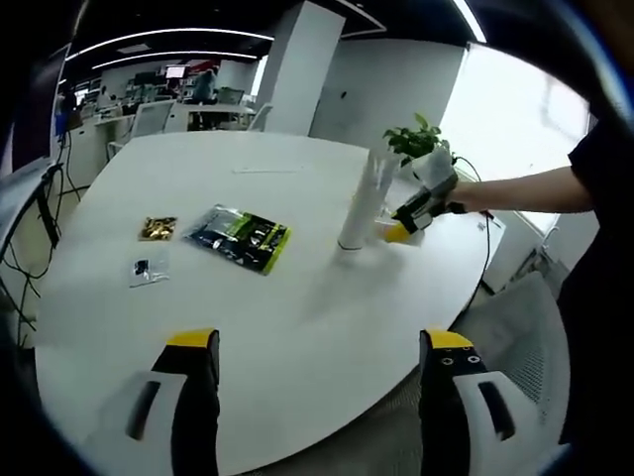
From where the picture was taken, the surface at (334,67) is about 2885 millimetres away.
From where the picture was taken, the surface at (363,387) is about 183 millimetres away.
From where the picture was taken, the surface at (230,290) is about 240 millimetres away.
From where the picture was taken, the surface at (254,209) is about 397 millimetres away.
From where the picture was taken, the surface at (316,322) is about 241 millimetres away.
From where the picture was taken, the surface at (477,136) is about 1680 millimetres away.
